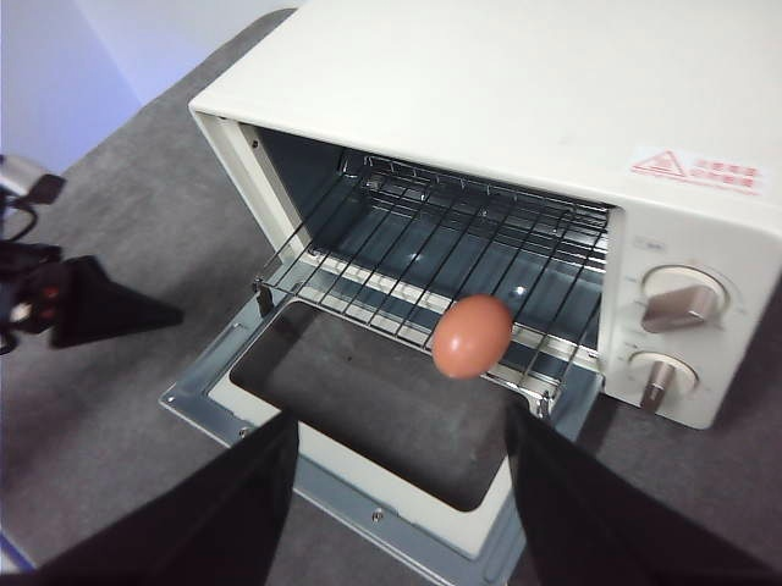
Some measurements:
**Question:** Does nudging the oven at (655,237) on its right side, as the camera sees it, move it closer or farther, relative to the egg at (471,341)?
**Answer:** closer

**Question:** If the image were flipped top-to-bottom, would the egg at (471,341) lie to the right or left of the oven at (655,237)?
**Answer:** left

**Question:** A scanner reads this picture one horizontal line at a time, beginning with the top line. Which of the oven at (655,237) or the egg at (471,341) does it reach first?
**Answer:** the oven

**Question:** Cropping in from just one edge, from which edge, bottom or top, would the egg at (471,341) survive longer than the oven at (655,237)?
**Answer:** top

